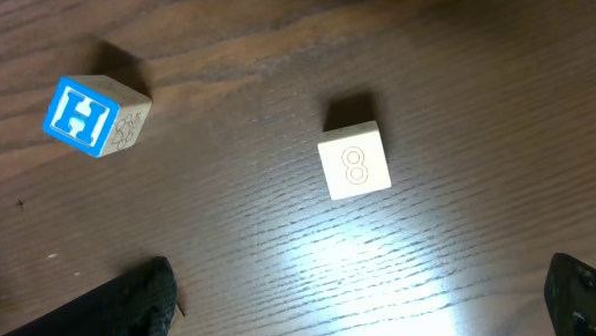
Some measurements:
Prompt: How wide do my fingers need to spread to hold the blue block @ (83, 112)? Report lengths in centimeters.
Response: ~3.0 cm

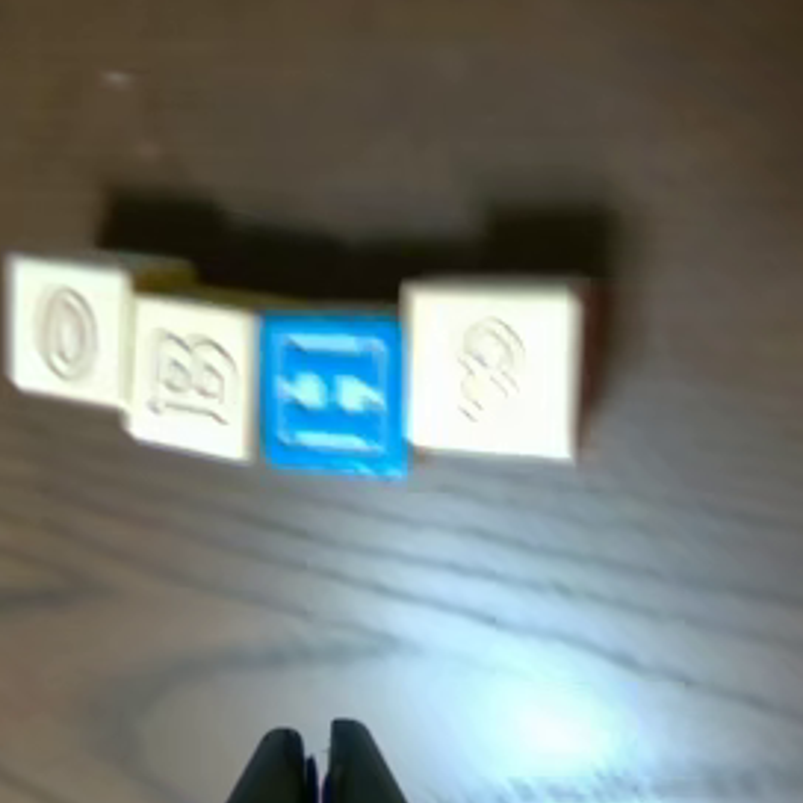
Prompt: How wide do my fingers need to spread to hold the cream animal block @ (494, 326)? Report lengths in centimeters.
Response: ~3.0 cm

